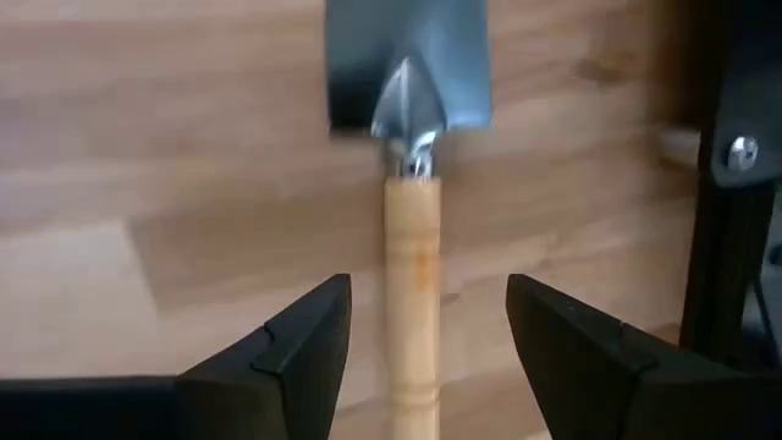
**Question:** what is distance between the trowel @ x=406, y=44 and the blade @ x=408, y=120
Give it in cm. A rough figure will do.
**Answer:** 2 centimetres.

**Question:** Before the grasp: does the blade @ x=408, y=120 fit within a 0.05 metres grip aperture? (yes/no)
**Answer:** Yes.

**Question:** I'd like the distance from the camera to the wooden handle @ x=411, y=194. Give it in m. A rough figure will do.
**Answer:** 0.12 metres.

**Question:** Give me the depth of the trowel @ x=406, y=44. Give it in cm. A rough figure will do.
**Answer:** 11 centimetres.

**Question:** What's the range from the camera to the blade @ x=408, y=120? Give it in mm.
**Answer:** 117 millimetres.

